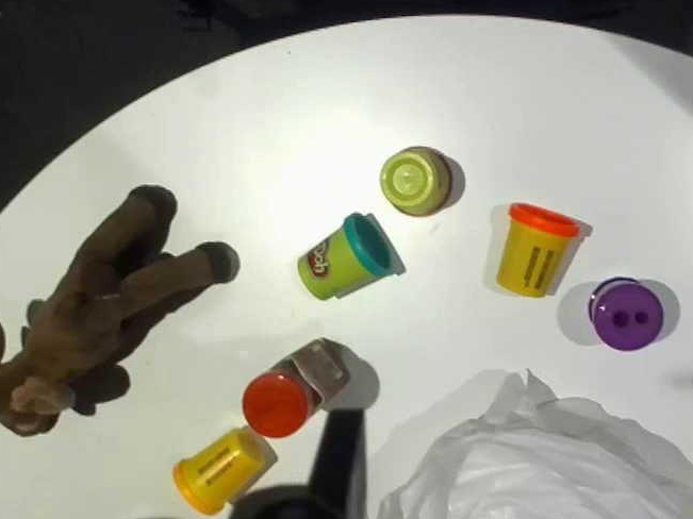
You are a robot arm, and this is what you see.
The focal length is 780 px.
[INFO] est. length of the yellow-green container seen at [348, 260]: 6.7 centimetres
